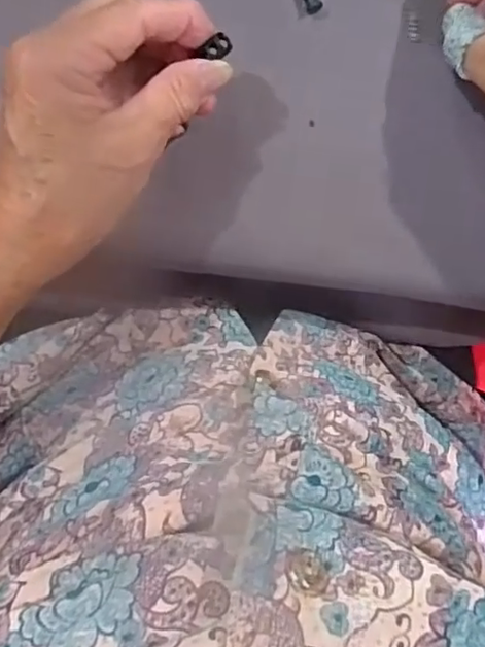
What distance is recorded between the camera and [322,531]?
0.718 ft

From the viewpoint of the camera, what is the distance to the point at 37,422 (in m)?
0.336

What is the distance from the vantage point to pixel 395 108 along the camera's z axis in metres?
0.312

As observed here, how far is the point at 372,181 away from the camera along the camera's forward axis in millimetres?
313

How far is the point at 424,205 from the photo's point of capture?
0.317 metres

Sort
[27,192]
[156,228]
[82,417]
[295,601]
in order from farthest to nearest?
1. [82,417]
2. [156,228]
3. [27,192]
4. [295,601]

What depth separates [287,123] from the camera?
30.4 cm

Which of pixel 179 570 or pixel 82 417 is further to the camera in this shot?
pixel 82 417

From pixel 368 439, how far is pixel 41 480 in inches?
6.20

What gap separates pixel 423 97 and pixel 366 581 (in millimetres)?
234

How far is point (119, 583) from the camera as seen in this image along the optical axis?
0.204m

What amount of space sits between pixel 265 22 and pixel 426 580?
9.98 inches

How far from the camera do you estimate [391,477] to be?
0.942 feet

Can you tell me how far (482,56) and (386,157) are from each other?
0.065 metres

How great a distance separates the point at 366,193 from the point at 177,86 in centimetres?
11.2

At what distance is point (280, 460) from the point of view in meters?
0.234

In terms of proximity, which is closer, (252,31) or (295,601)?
(295,601)

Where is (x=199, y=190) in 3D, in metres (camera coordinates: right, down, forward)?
(-0.020, -0.064, 0.299)

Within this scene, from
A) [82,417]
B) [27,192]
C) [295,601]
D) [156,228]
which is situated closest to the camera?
[295,601]

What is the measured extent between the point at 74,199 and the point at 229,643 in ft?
0.532

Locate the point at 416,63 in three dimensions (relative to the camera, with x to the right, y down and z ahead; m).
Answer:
(0.090, -0.135, 0.312)

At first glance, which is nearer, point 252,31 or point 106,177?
point 106,177

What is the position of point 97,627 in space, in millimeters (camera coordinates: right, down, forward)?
(-44, 93, 203)
